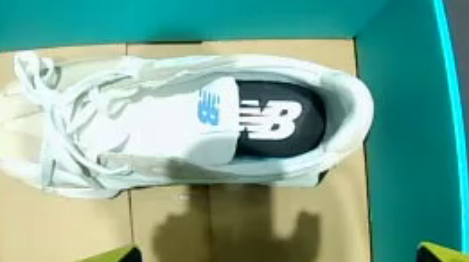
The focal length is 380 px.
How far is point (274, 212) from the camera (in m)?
0.32
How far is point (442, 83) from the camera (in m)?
0.23
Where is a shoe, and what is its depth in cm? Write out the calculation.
Position in the image: (101, 128)
Edges: (176, 181), (178, 58)
Apparent span = √((178 - 176)² + (181 - 58)²) = 123 px
Actual span ≈ 7.5 cm
Depth = focal length · actual span / apparent span = 380 · 7.5 / 123 = 23.2 cm
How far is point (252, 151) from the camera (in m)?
0.28
